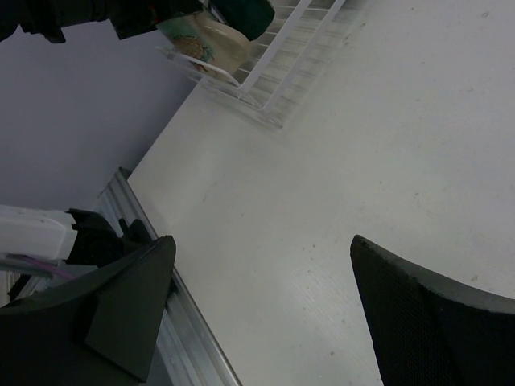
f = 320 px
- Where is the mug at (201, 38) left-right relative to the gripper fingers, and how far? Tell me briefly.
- 0.097 m left, approximately.
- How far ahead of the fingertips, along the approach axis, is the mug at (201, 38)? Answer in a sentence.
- That'd be 0.427 m.
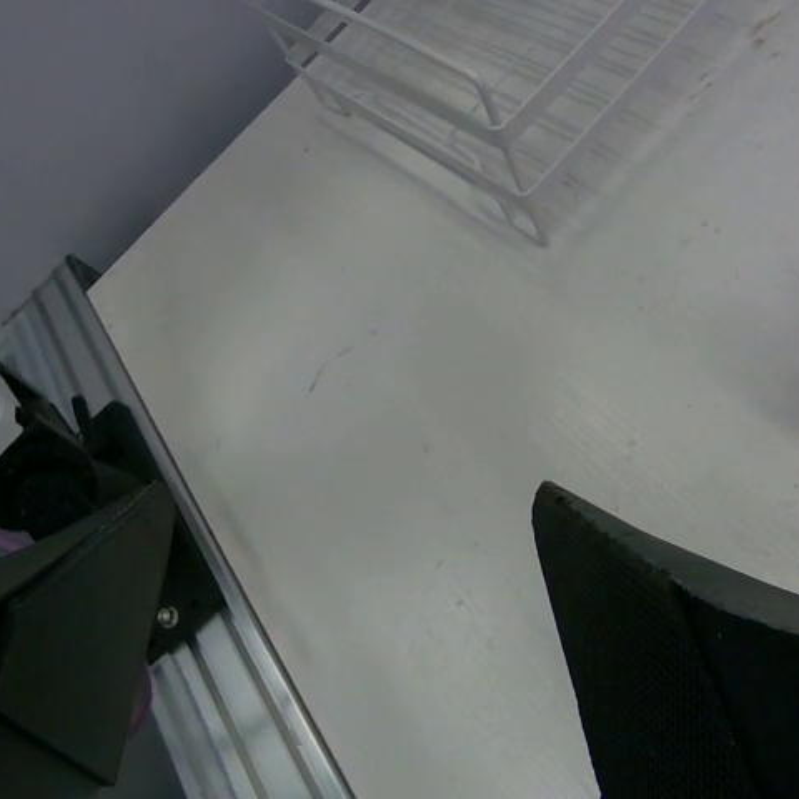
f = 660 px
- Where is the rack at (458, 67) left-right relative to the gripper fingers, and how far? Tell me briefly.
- 0.049 m right, approximately.
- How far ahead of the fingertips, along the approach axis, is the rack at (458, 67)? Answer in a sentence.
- That'd be 0.234 m.
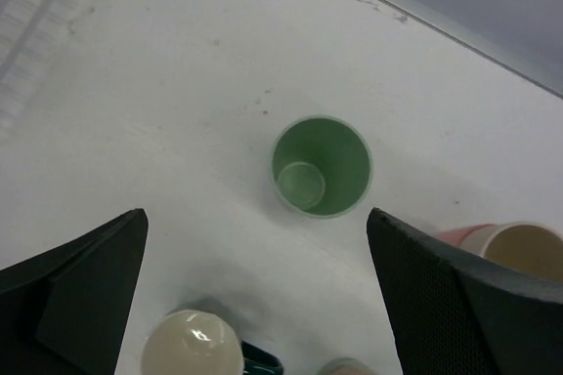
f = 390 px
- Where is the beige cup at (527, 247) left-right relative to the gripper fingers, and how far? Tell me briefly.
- 0.217 m right, approximately.
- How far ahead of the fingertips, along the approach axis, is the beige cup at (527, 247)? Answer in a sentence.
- That'd be 0.061 m.
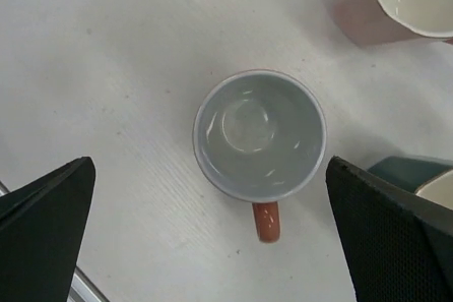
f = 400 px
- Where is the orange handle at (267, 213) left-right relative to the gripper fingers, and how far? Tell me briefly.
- 0.039 m right, approximately.
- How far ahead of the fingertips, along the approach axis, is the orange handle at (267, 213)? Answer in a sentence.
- That'd be 0.037 m.
